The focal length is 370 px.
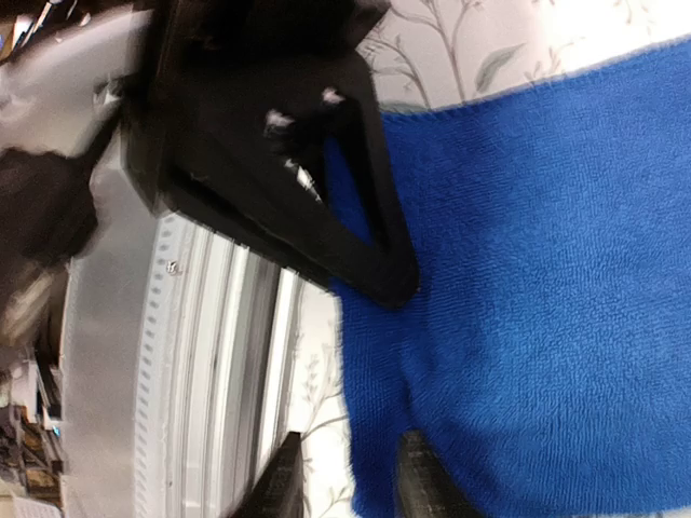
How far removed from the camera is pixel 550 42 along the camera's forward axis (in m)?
0.111

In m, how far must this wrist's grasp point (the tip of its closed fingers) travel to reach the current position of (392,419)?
0.021

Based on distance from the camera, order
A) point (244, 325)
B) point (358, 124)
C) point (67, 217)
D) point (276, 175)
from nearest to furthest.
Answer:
1. point (67, 217)
2. point (276, 175)
3. point (358, 124)
4. point (244, 325)

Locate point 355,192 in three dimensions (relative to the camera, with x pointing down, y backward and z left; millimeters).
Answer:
(-21, -119, -3)

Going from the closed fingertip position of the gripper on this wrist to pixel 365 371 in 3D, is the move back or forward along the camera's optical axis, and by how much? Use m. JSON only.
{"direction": "forward", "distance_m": 0.019}

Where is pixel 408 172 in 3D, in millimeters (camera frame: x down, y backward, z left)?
(-31, -132, -23)

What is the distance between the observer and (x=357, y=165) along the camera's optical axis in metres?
0.114

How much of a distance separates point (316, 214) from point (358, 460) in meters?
0.081

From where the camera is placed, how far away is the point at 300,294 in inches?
6.37

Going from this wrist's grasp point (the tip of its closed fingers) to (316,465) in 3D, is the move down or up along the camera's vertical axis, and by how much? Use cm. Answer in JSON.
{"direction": "down", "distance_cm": 3.5}

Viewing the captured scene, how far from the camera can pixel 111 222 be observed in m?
0.382

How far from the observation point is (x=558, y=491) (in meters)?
0.074

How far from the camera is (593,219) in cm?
8.8

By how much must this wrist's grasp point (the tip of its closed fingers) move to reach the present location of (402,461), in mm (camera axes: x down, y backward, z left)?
(0, 9, -13)

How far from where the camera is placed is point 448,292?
112 mm

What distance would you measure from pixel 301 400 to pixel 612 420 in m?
0.119

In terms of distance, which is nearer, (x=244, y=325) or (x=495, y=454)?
(x=495, y=454)

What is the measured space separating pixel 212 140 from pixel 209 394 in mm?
164

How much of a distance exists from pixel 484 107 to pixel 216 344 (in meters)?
0.178

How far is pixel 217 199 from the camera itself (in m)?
0.101

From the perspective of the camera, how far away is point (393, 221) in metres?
0.112

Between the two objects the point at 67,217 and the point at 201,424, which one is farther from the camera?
the point at 201,424

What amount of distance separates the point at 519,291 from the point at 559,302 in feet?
0.040

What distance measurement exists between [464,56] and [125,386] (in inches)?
13.39

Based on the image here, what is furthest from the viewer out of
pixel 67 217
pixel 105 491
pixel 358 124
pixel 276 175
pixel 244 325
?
pixel 105 491

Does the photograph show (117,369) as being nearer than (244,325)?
No

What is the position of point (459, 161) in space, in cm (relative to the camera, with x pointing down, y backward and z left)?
(-3.3, -12.1, -3.9)
